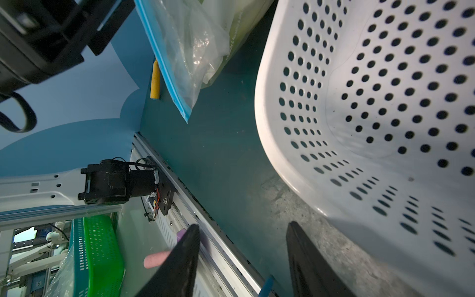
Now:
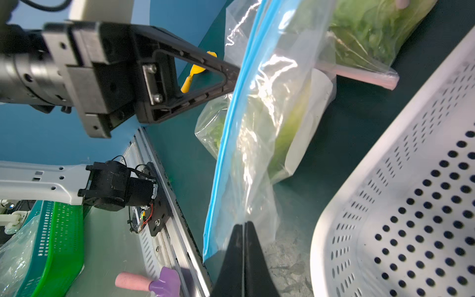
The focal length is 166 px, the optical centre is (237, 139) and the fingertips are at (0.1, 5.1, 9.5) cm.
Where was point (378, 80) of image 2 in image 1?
out of view
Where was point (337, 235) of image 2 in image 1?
[289, 82]
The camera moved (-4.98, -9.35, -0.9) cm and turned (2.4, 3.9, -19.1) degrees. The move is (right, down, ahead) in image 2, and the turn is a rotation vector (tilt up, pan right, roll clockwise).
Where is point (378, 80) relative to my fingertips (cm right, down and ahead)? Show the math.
In image 1: out of view, so can't triangulate
Estimated depth: about 18.9 cm
Right of the camera: about 16.1 cm
Down from the camera: about -6.3 cm
From the fingertips = (right, down, depth) - fingertips = (16.1, -6.3, 18.9) - (0.1, 5.1, 9.5) = (16.0, -11.4, 9.4) cm
Is that point where the fingertips would close? no
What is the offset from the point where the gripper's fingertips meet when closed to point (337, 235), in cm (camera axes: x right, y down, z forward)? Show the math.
In image 1: (289, 82)
Lens distortion: small, but non-square pixels can throw off triangulation
Estimated depth: about 15.1 cm
Right of the camera: about 9.1 cm
Down from the camera: about 8.1 cm
From the fingertips = (right, down, depth) - fingertips = (9.1, 8.1, 15.1) - (0.1, 5.1, 9.5) = (9.0, 3.0, 5.6) cm
Is that point where the fingertips would close? no
